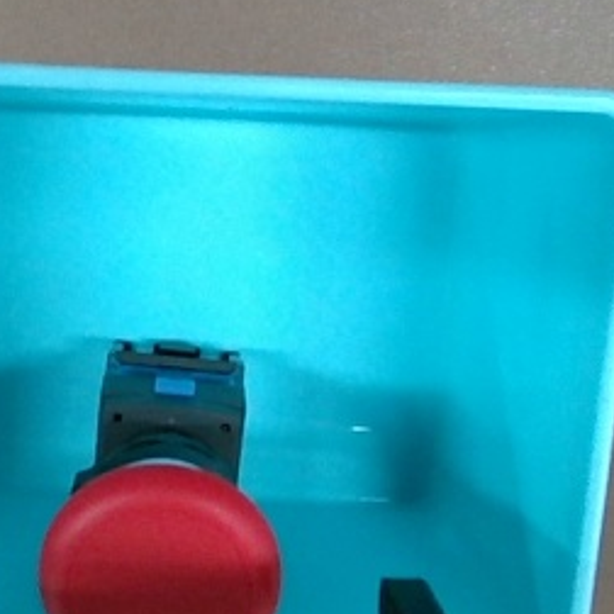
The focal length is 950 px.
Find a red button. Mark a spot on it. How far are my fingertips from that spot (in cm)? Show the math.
Where the fingertips would meet: at (109, 606), depth ≈ 16.4 cm
Red button: at (162, 581), depth ≈ 15.6 cm
Forward = object depth - fingertip depth = 15.6 - 16.4 = -0.8 cm
Right of the fingertips ≈ 0.9 cm
Down from the fingertips ≈ -0.7 cm
Total distance = √(forward² + right² + down²) = √((-0.8)² + 0.9² + (-0.7)²) = 1.4 cm
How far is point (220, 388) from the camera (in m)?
0.20
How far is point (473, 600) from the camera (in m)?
0.20
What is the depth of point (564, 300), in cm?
16.4
